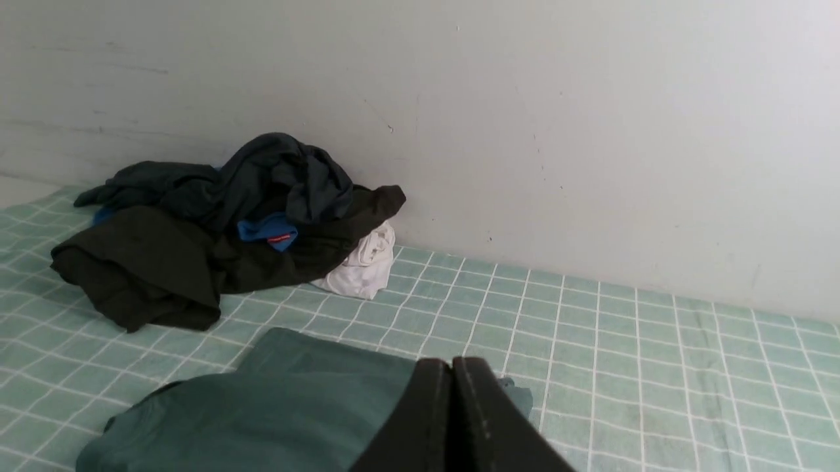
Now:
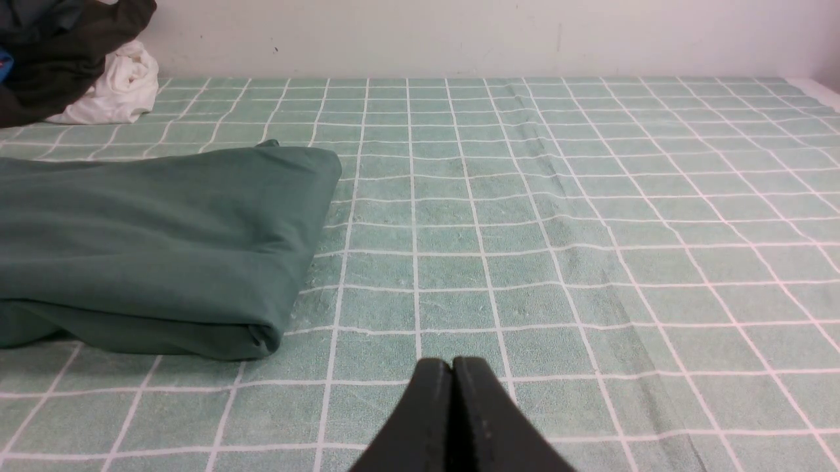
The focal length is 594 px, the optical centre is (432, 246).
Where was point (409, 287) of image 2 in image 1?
out of view
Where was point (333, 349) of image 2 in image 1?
out of view
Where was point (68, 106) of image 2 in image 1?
[328, 274]
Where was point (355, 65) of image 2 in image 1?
[555, 262]
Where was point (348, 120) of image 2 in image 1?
[542, 330]
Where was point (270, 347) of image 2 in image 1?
out of view
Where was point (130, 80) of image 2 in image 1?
[373, 251]
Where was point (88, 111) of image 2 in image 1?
[342, 284]
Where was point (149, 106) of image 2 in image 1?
[385, 281]
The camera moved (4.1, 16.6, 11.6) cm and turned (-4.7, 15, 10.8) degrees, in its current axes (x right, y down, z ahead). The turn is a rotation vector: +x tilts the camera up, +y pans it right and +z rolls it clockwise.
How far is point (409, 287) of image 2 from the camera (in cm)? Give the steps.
In image 1: out of view, so can't triangulate
Depth: about 38.7 cm
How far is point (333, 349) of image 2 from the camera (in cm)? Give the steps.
In image 1: out of view, so can't triangulate
Depth: about 33.8 cm
